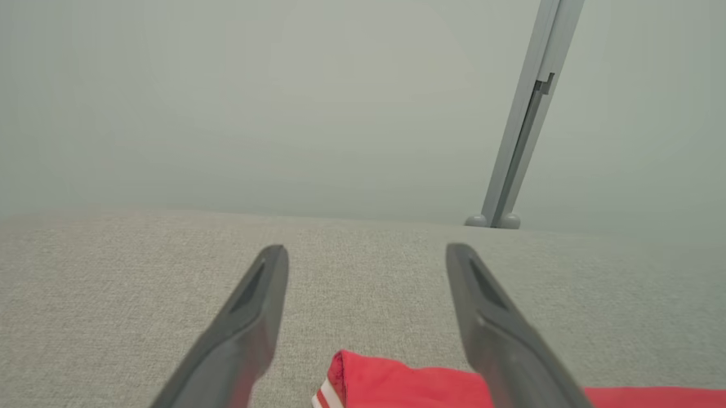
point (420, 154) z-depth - 28.0 inches
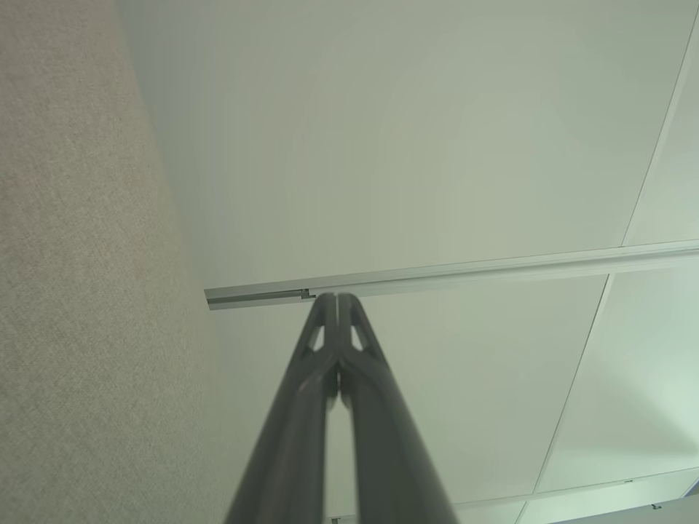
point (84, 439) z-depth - 7.9 inches
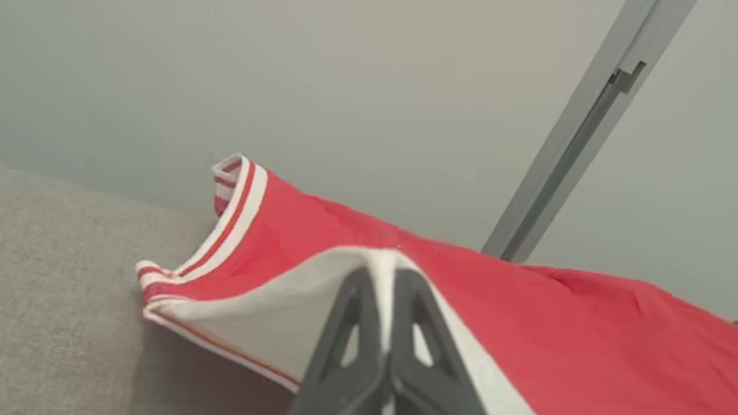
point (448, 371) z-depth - 3.2 inches
